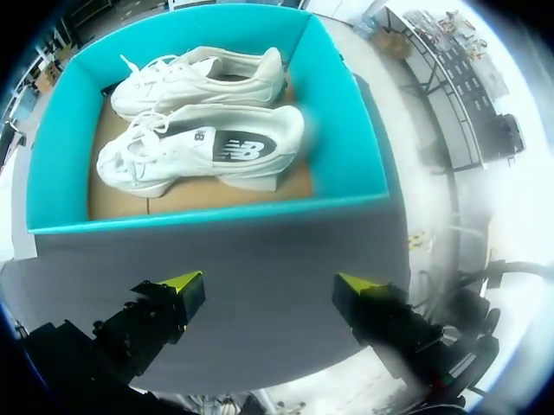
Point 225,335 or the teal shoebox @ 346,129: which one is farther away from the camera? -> point 225,335
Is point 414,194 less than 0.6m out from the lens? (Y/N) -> N
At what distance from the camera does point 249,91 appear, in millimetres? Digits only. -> 184
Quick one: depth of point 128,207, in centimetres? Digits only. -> 22.0
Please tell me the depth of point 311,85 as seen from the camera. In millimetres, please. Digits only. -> 218
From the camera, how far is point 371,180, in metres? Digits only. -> 0.151
